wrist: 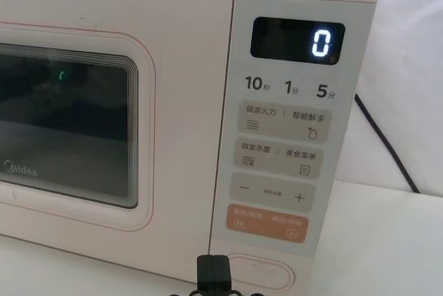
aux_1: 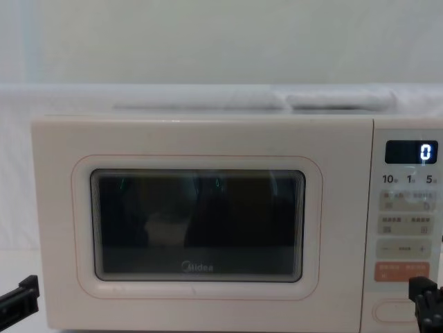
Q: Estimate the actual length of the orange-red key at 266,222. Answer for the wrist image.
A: approx. 60 mm
